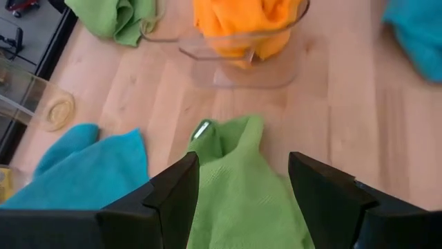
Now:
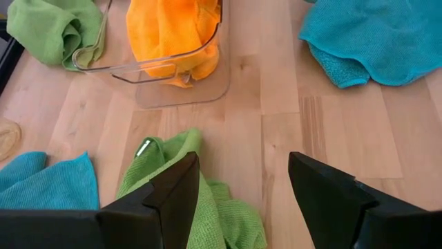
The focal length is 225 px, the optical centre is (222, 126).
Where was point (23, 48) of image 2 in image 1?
[76, 20]
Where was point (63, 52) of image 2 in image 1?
[116, 25]
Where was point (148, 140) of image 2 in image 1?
[206, 121]
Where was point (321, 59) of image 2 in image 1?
[409, 46]
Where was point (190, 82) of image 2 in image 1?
[251, 63]
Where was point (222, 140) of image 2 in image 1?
[283, 129]
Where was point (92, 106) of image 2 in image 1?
[142, 82]
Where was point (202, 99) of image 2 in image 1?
[260, 83]
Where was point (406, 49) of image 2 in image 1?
out of view
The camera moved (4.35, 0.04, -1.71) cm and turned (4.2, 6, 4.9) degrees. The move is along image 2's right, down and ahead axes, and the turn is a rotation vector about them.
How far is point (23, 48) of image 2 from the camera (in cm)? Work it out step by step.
Match in image 1: (76, 20)
Lens distortion: small
Without the rotation = (76, 20) rotated by (-4.2, -6, -4.9) degrees = (37, 46)
Disparity in x = 37 - 23 = 14 px
Pixels from centre = 37 - 222 = -185 px
Depth = (focal length × move right - pixels from centre × move ahead) / disparity = (225 × 4.35 - (-185) × (-1.71)) / 14 = (978.75 - 316.35) / 14 = 662.4 / 14 = 47.3 cm
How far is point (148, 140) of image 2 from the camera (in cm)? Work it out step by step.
Match in image 1: (206, 121)
Lens distortion: small
Without the rotation = (206, 121) rotated by (-4.2, -6, -4.9) degrees = (182, 140)
Disparity in x = 182 - 148 = 34 px
Pixels from centre = 182 - 222 = -40 px
Depth = (focal length × move right - pixels from centre × move ahead) / disparity = (225 × 4.35 - (-40) × (-1.71)) / 34 = (978.75 - 68.4) / 34 = 910.35 / 34 = 26.8 cm
